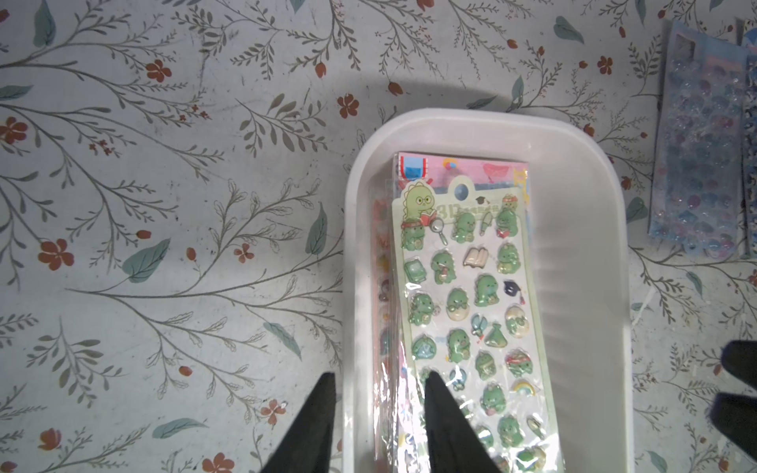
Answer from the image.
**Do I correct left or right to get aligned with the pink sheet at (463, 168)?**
Right

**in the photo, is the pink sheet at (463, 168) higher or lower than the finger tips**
Higher

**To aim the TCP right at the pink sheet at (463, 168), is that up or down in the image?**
Up

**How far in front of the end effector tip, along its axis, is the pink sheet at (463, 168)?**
Around 10.9 cm

